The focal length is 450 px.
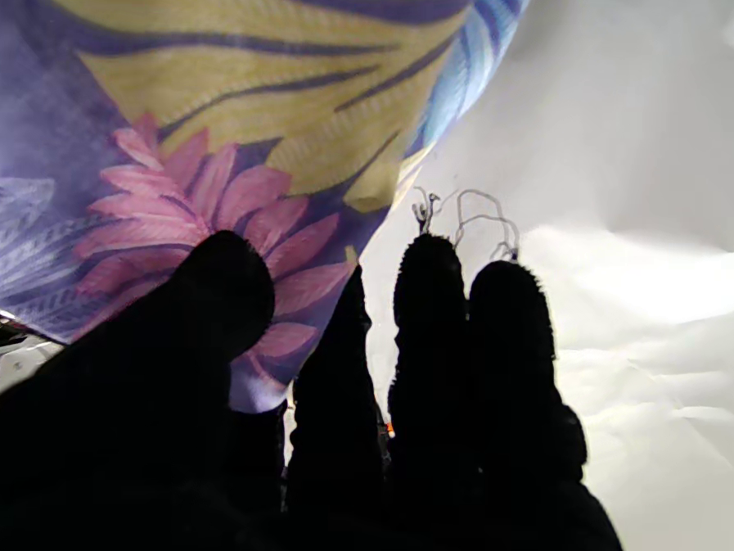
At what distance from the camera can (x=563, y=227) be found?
2.071ft

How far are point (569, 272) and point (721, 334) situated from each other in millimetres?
193

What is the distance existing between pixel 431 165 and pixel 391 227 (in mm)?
155

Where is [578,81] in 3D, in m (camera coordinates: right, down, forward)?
(0.266, -0.244, 0.588)

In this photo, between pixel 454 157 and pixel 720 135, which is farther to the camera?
pixel 454 157

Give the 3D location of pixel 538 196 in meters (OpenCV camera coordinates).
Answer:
(0.240, -0.111, 0.646)

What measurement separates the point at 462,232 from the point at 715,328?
0.363 m

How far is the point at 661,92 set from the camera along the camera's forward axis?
547 mm

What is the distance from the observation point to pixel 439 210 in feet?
2.611

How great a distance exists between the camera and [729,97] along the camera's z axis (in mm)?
516

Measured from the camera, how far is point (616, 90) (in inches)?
22.36

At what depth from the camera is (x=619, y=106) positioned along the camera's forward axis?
56.8 centimetres

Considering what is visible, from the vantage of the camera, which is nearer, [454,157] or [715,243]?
[715,243]

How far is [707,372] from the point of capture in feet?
2.004

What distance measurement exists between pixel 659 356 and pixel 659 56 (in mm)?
387

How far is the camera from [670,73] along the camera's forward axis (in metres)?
0.541

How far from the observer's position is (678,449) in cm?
65.7

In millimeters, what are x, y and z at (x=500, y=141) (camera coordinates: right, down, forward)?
(195, -197, 679)

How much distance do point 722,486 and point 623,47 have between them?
586 millimetres
